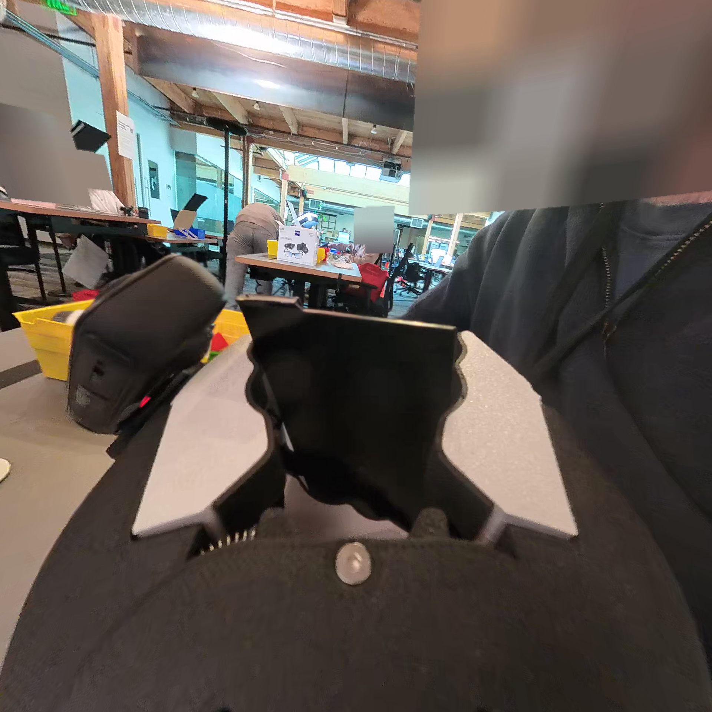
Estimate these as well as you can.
From where this photo was taken, how far away is the grey table at (35, 435)? -> The grey table at (35, 435) sits about 0.354 meters away.
Would you say the dark zip jacket at (597, 327) or the surface at (397, 23) is farther from the camera? -> It's the surface at (397, 23).
depth check: the yellow bin at (46, 339) beyond the surface at (172, 412)? Reply YES or NO. -> YES
What's the depth of the surface at (253, 572) in this frame? -> It's about 0.048 meters away.
Looking at this photo, what's the depth of the surface at (316, 81)? -> Somewhere near 3.534 meters.
From this vantage point, how far off is the surface at (184, 30)? -> Approximately 2.947 meters.
distance camera the surface at (635, 353) -> 0.189 meters from the camera.
